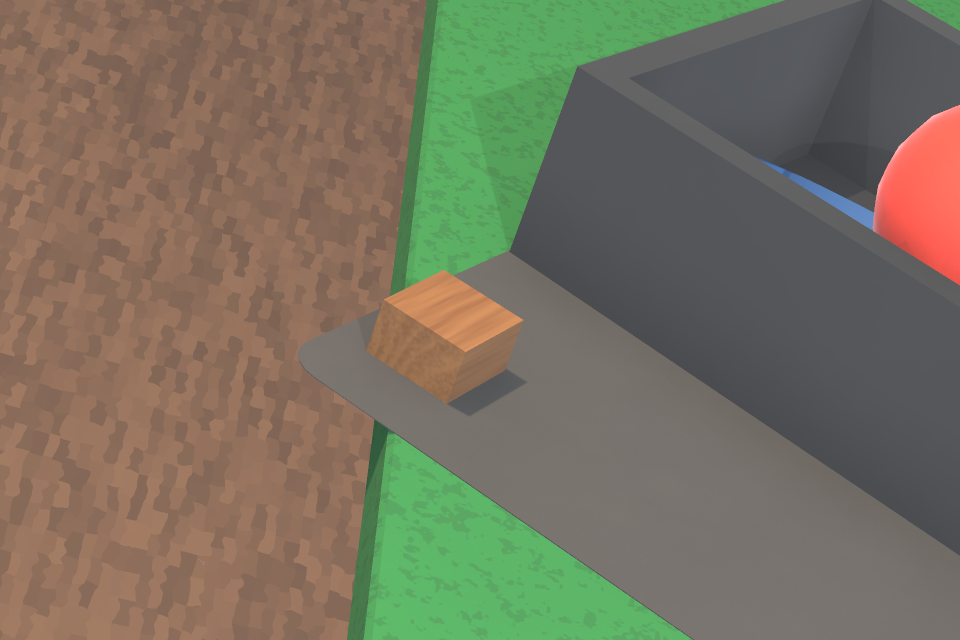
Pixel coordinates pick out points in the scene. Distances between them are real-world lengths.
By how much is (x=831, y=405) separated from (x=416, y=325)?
141mm

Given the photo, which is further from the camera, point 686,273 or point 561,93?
point 561,93

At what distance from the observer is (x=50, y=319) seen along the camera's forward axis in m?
1.979

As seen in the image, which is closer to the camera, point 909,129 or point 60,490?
point 909,129

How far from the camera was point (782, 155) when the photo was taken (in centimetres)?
106.6

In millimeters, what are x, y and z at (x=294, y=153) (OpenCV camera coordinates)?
(-157, -141, 2305)

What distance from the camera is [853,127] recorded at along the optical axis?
3.516ft

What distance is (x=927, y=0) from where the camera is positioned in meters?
1.281

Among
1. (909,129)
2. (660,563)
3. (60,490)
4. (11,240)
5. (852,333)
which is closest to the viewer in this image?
(660,563)

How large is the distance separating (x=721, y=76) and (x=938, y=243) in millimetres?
142

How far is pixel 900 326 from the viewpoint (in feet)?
2.835

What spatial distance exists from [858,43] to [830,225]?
20.9 cm

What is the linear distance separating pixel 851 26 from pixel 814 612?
308 mm

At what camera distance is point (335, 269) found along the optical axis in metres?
2.164

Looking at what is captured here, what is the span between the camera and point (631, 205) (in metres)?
0.914

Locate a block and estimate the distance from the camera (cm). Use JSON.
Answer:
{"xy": [444, 336], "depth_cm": 84.8}

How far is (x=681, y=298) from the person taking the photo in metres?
0.912

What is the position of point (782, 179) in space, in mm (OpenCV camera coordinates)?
(99, -46, 888)
